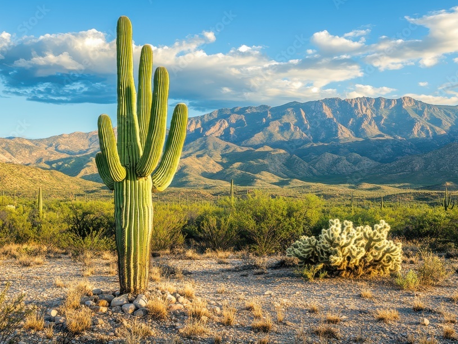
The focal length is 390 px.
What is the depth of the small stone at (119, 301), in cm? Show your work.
Edges: (110, 304), (128, 299)
Actual span ≈ 32.3 cm
Span in the image = √((128 − 110)² + (304 − 299)²) = 19 px
Depth = focal length × actual span / span in the image = 390 × 32.3 / 19 = 663.0 cm
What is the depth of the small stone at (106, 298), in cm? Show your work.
Edges: (98, 294), (112, 299)
Actual span ≈ 26.9 cm
Span in the image = √((112 − 98)² + (299 − 294)²) = 15 px
Depth = focal length × actual span / span in the image = 390 × 26.9 / 15 = 699.4 cm
